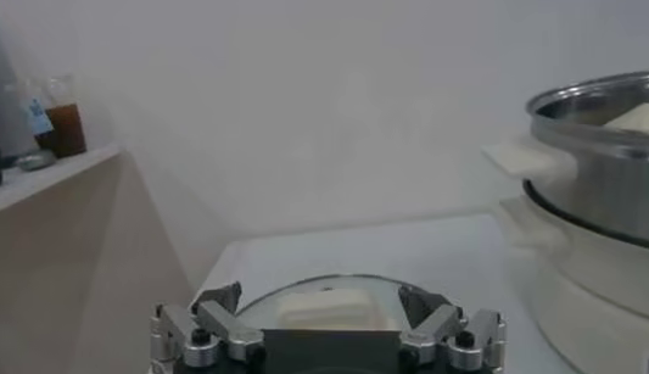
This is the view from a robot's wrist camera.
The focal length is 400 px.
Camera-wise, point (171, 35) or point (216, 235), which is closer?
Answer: It looks like point (171, 35) is nearer.
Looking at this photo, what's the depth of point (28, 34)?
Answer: 643 mm from the camera.
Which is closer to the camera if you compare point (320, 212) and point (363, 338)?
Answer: Point (363, 338), it seems.
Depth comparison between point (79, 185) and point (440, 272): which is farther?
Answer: Point (79, 185), by depth.
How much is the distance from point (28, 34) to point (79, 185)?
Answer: Best guess: 264 mm.
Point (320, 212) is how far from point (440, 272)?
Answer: ~236 mm
